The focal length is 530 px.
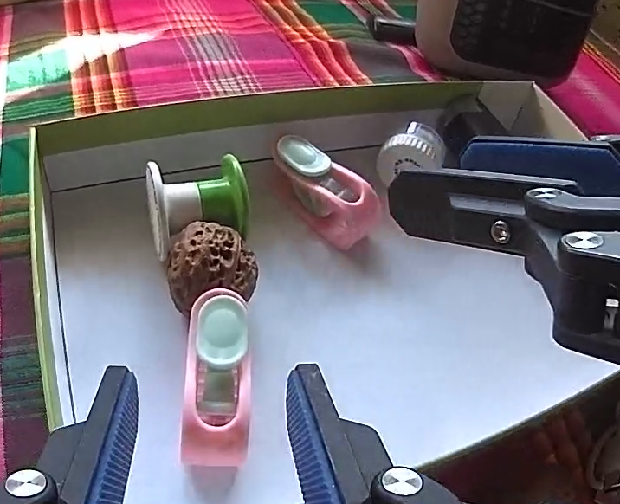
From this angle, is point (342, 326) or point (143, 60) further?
point (143, 60)

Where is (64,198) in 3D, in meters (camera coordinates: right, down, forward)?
(-0.095, -0.021, 0.191)

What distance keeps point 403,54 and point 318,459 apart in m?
0.278

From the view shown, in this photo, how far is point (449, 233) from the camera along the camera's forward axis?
126 mm

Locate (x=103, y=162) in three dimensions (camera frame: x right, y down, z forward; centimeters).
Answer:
(-7.8, -3.5, 19.2)

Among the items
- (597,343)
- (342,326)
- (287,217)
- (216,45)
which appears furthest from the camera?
(216,45)

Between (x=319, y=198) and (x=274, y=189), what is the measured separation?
2.8 centimetres

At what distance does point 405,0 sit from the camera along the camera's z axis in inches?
15.04

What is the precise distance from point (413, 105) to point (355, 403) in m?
0.136

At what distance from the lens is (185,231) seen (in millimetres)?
162

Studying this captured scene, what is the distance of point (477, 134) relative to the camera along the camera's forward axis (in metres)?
0.228

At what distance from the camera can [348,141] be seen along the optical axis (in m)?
0.235

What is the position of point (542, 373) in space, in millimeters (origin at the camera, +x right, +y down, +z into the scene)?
(89, 45, 185)

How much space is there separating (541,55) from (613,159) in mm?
189

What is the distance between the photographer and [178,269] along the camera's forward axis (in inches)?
6.09

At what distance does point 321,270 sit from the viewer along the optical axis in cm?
19.5

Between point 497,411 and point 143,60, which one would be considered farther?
point 143,60

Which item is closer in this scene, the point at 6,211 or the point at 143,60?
the point at 6,211

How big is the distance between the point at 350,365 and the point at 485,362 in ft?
0.170

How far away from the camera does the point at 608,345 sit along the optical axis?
0.077 m

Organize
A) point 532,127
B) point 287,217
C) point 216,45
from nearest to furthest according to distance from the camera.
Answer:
point 287,217 → point 532,127 → point 216,45

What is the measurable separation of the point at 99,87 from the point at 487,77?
0.740 ft

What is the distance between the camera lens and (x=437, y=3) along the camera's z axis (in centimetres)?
27.3
